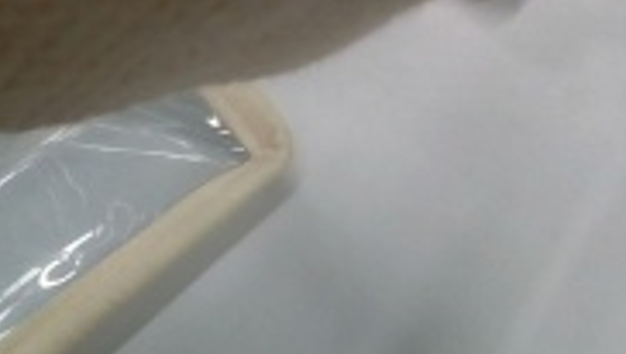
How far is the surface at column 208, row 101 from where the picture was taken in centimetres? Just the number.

17.2

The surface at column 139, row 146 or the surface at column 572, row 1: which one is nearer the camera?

surface at column 139, row 146

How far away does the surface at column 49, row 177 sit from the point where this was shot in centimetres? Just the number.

15.5

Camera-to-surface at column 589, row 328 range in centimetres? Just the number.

16.9

